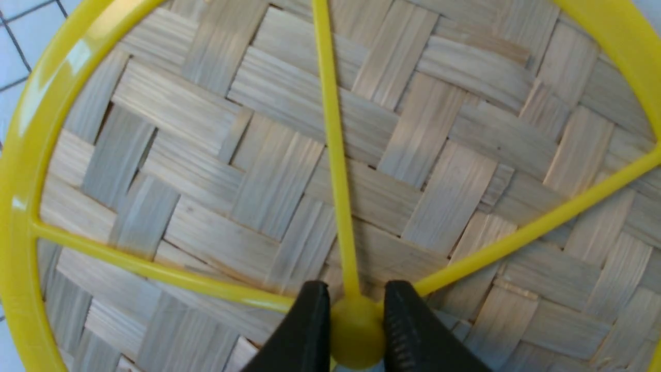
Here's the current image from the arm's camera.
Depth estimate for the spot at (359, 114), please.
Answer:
113 mm
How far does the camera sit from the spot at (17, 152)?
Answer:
119 mm
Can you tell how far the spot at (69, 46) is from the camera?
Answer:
118 mm
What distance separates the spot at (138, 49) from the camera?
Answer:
119 mm
